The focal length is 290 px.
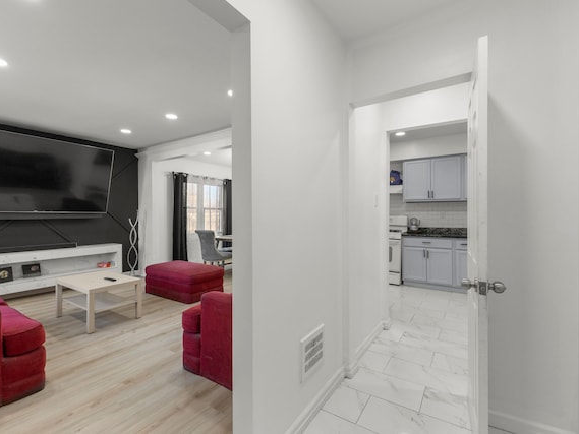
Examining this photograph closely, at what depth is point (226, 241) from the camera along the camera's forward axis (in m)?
6.43

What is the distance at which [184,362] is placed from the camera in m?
2.31

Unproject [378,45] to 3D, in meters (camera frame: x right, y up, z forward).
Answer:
(0.64, 1.24, 2.13)

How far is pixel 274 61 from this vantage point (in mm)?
1467

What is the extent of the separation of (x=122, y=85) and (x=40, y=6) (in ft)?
3.90

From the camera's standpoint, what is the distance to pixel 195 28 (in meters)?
2.15

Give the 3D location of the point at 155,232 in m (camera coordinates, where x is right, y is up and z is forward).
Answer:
(-2.67, -0.30, 5.75)

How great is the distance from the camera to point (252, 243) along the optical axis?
1322 mm

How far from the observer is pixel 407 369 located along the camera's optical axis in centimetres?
234

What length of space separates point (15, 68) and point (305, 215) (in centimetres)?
308

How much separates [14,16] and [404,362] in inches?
152

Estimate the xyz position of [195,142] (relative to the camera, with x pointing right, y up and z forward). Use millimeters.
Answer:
(-1614, 1278, 5004)

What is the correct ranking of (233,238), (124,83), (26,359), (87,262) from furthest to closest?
(87,262)
(124,83)
(26,359)
(233,238)

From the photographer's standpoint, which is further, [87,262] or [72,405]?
[87,262]

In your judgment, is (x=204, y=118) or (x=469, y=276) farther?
(x=204, y=118)

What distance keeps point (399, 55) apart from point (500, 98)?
702 mm

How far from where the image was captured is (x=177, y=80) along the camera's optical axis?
2.97 meters

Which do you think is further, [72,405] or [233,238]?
[72,405]

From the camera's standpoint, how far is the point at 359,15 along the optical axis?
1.93 m

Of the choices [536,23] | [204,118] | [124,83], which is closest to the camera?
[536,23]

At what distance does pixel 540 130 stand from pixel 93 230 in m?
6.20

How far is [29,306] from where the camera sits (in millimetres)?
3825

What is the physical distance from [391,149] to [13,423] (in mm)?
5717
